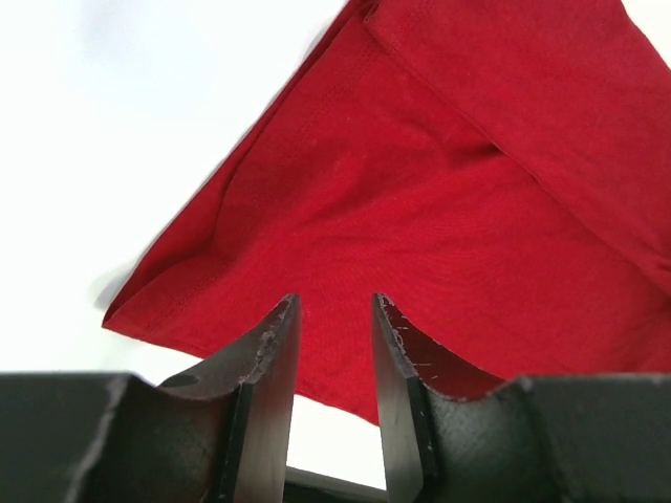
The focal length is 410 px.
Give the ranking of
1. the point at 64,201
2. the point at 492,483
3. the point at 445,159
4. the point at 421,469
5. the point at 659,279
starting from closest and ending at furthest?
the point at 492,483, the point at 421,469, the point at 64,201, the point at 445,159, the point at 659,279

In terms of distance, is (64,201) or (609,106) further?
(609,106)

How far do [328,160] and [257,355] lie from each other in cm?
16.8

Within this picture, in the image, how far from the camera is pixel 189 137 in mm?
219

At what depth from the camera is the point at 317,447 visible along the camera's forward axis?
333 mm

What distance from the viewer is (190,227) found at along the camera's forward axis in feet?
0.76

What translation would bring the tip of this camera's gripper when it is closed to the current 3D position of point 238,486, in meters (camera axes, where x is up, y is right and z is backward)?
(-0.018, -0.013, 0.083)

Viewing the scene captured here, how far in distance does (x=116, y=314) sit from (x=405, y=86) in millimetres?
208

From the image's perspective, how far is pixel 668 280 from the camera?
1.319 ft

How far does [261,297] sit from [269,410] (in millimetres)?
187

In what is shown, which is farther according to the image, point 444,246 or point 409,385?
point 444,246

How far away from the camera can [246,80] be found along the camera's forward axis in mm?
218

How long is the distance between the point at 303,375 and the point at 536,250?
21.4 cm

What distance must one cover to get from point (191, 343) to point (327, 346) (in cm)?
9.3

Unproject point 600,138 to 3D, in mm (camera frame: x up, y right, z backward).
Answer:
(95, 205, -309)

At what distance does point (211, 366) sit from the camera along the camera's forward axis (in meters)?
0.09

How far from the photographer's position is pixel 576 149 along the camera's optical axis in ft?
1.00

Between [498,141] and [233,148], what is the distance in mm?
172

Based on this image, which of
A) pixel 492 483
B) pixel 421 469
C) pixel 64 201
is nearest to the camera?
pixel 492 483

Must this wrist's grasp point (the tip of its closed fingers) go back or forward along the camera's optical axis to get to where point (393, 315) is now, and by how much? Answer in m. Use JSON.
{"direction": "back", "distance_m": 0.029}

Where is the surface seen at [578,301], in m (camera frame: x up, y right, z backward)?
(-0.035, 0.231, -0.383)

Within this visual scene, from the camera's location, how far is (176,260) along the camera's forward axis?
23.5cm

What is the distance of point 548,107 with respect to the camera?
0.28 meters

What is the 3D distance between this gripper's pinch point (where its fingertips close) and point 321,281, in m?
0.13

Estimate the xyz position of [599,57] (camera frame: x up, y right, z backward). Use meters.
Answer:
(0.143, 0.186, -0.281)

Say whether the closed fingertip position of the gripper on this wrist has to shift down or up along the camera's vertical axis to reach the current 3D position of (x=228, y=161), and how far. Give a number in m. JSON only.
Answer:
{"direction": "up", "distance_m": 0.073}

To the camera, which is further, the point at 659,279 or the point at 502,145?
the point at 659,279
